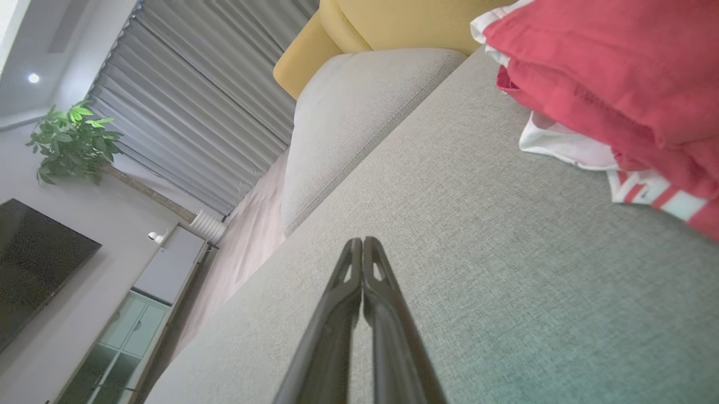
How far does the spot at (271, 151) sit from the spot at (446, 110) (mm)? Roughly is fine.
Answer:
3641 mm
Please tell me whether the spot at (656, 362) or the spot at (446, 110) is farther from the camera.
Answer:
The spot at (446, 110)
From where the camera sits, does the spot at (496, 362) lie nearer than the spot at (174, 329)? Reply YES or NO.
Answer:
YES
